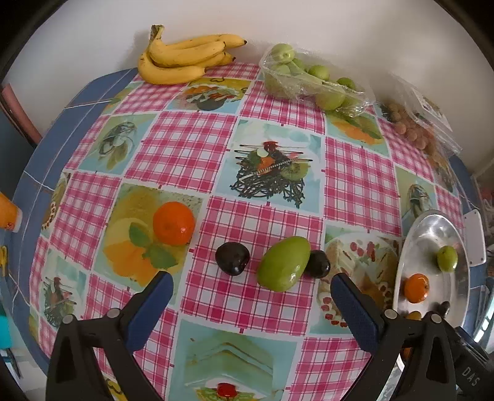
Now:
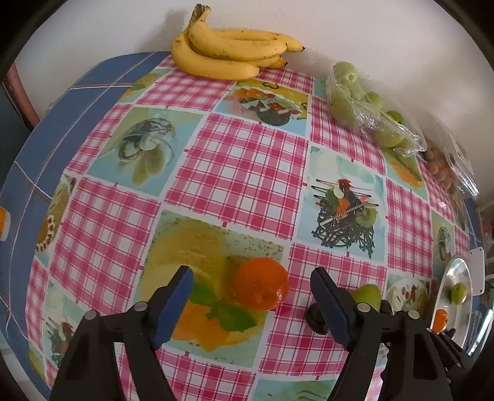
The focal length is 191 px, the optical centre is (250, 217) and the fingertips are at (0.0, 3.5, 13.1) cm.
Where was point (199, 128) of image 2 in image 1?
[152, 124]
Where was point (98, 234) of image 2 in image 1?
[83, 207]
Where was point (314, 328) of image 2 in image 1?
[225, 271]
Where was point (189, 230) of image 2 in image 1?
[137, 194]
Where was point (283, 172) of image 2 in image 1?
[210, 144]
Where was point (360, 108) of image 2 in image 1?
[290, 78]
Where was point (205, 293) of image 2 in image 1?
[143, 237]
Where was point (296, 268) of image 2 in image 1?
[213, 216]
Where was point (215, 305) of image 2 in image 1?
[149, 247]
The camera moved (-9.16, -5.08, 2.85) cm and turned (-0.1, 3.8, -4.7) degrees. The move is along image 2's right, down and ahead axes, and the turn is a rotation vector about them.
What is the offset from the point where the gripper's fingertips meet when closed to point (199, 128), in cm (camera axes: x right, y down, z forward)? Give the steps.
Same point in image 1: (152, 124)
Lens distortion: too large to triangulate
Depth ~ 19.6 cm
Right of the camera ~ -5.8 cm
Down from the camera ~ -10.2 cm
From the fingertips = (right, down, depth) - fingertips = (-5.8, -10.2, 19.6) - (0.0, 3.5, 13.1) = (-5.8, -13.7, 6.5) cm
Between the fingers? no
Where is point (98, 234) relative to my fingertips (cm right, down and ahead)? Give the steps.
Same point in image 1: (83, 207)
Lens distortion: too large to triangulate
Depth ~ 14.3 cm
Right of the camera ~ -15.0 cm
Down from the camera ~ 1.7 cm
From the fingertips = (right, down, depth) - fingertips = (-15.0, 1.7, 14.3) - (0.0, 3.5, 13.1) = (-15.0, -1.8, 1.2) cm
Between the fingers? no
